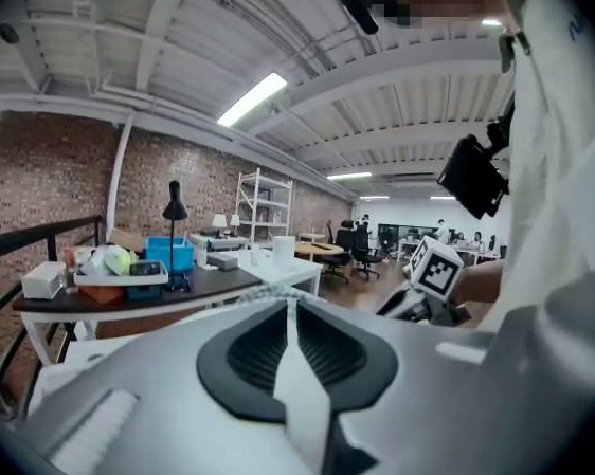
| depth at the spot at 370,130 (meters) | 2.61 |
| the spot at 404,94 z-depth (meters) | 1.49 |
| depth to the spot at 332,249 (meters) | 2.42 |
